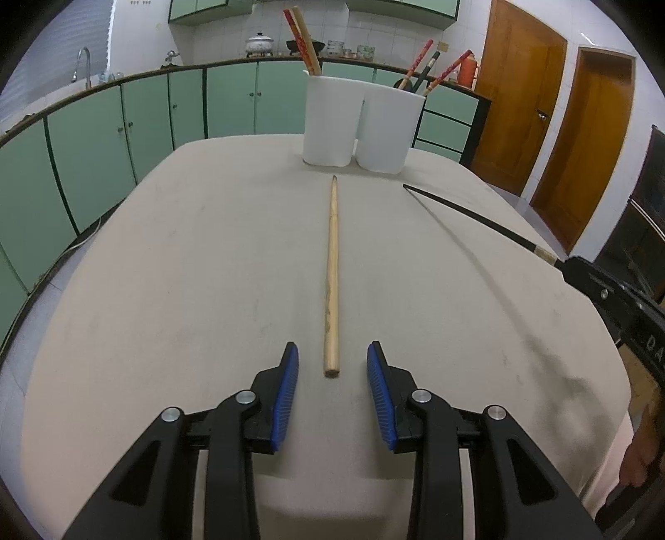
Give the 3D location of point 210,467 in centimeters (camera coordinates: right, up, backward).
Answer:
(-3.1, -4.7, -4.7)

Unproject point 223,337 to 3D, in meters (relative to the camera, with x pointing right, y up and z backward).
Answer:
(-0.061, -0.030, -0.131)

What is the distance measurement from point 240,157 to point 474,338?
1.171ft

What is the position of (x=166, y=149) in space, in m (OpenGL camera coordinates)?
(-1.141, 0.917, -1.296)

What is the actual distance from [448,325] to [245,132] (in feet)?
6.92

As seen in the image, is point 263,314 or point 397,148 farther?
point 397,148

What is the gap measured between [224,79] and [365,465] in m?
2.23

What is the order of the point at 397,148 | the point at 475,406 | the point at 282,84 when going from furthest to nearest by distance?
the point at 282,84 > the point at 397,148 > the point at 475,406

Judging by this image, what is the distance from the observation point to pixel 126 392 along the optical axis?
95 millimetres

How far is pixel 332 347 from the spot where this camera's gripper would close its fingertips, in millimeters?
5

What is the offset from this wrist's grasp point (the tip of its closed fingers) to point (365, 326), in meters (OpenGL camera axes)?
(0.020, 0.009, -0.019)

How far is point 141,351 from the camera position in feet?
0.37

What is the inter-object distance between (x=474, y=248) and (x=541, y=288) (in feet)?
0.30

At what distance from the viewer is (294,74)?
132.4 centimetres

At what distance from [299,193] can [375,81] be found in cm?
165.8

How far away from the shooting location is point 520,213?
175.1 centimetres

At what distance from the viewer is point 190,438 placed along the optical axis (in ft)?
0.20

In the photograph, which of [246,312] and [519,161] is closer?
[246,312]

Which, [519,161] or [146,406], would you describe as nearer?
[146,406]

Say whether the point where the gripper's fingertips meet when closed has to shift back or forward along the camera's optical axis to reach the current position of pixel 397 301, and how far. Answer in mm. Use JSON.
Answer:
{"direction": "forward", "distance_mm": 35}

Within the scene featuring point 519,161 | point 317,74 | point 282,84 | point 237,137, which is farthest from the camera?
point 519,161

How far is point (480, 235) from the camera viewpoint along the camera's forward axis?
0.815 ft

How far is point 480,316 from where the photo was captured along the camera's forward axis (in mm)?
165

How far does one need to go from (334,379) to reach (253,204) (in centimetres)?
17.9

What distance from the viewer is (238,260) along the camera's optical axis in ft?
0.57

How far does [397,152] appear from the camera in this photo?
1.003 feet

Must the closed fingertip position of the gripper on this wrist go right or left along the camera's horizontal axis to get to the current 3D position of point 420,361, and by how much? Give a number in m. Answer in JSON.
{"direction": "right", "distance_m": 0.051}
